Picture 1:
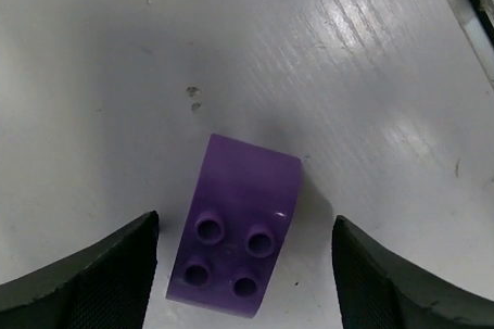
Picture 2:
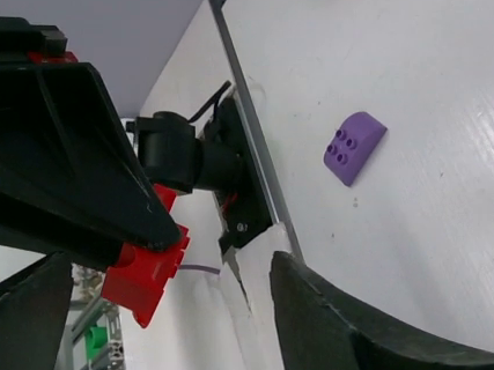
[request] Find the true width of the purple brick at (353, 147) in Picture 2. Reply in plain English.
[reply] The breadth of the purple brick at (353, 147) in Picture 2 is about 3.6 cm.
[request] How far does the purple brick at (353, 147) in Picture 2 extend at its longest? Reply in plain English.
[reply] The longest side of the purple brick at (353, 147) in Picture 2 is approximately 5.8 cm.
